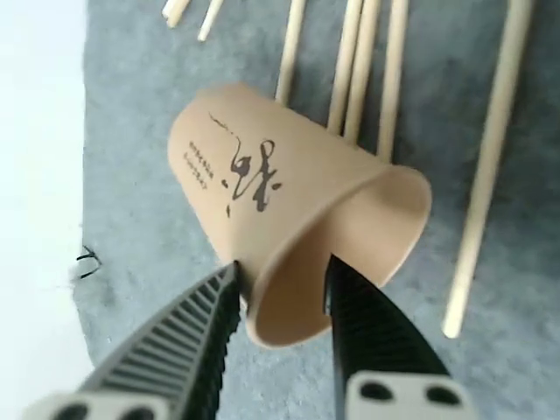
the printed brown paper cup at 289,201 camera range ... 4.9in
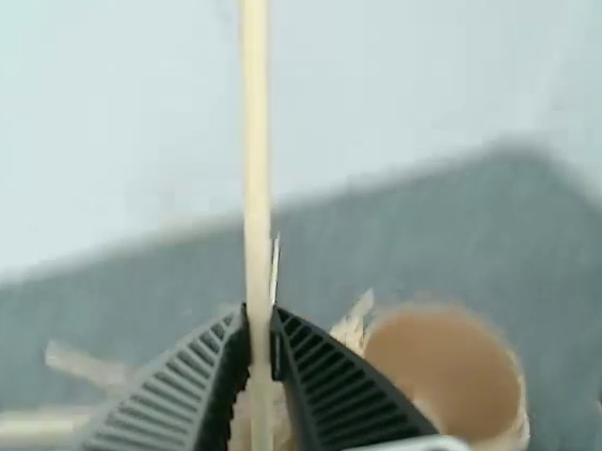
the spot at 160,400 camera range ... 3.5in
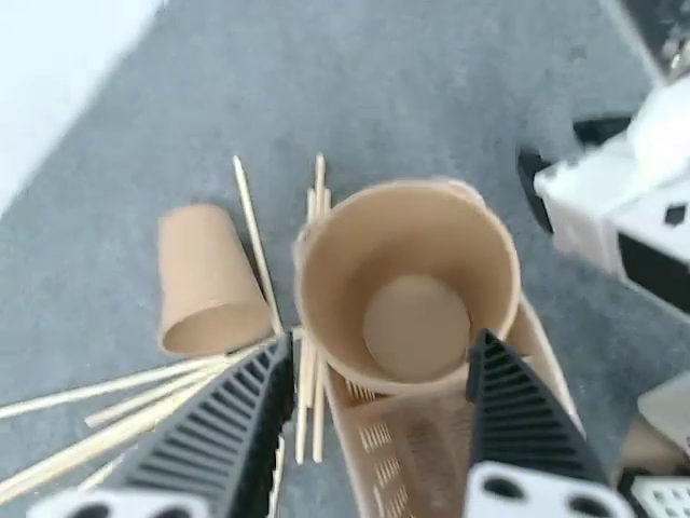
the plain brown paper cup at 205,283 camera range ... 12.5in
